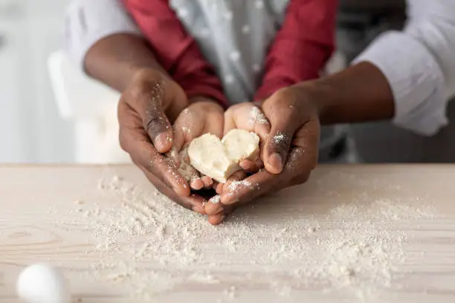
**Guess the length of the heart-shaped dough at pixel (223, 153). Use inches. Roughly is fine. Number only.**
3

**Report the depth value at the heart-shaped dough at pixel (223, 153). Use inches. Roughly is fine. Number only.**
35

